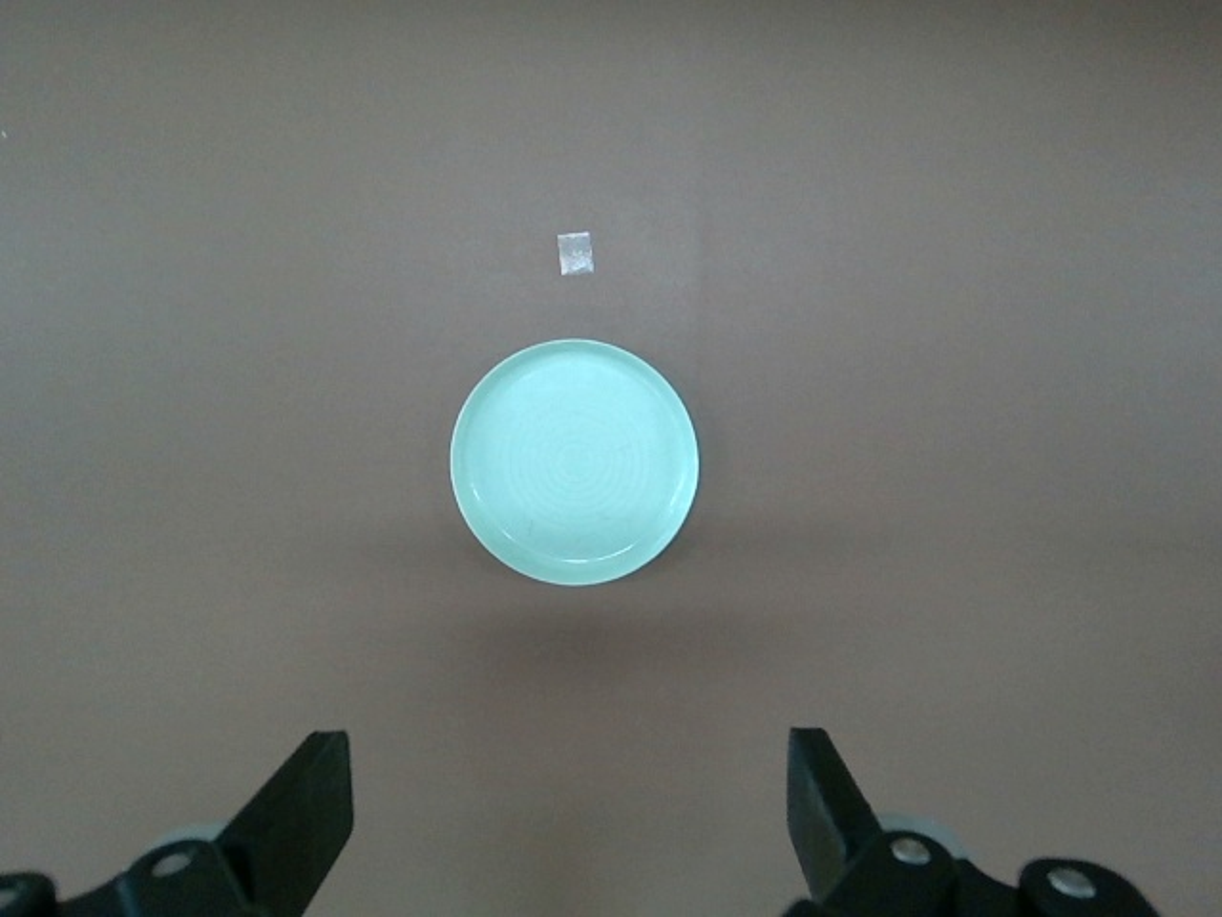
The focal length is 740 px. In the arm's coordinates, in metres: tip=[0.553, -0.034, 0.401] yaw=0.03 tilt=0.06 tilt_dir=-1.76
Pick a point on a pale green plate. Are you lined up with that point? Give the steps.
Pale green plate: at (575, 463)
Spot straight below the gripper: (611, 468)
Offset right in the picture ≈ -0.027 m
Offset up in the picture ≈ 0.004 m
Picture right, in the arm's axes = (cos(yaw), sin(yaw)) = (cos(0.03), sin(0.03)) = (1.000, 0.030)
Picture up, in the arm's axes = (-sin(yaw), cos(yaw)) = (-0.030, 1.000)
Move = offset right · picture right + offset up · picture up = -0.027 · (1.000, 0.030) + 0.004 · (-0.030, 1.000) = (-0.027, 0.003) m
Goal = tip + move = (0.553, -0.034) + (-0.027, 0.003) = (0.526, -0.031) m
Distance to move = √((-0.027)² + 0.003²) = 0.027 m
Lined up (within 0.02 m)? 0.027 ≥ 0.02, so no
